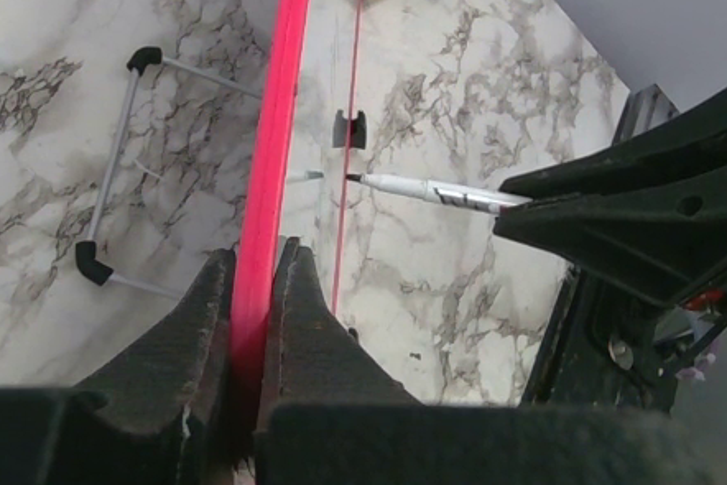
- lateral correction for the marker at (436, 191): right
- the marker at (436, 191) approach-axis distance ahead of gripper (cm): 11
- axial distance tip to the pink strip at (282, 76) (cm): 2
